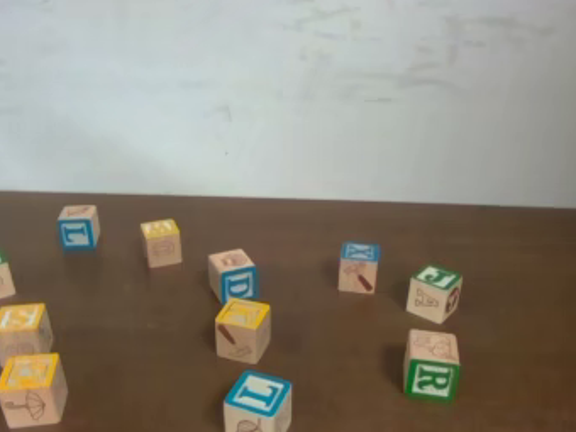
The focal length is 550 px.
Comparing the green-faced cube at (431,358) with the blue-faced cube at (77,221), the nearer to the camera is the green-faced cube.
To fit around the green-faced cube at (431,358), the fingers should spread 3.2cm.
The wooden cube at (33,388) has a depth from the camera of 31.5cm.
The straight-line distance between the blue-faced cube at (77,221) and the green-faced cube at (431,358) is 34.3cm.
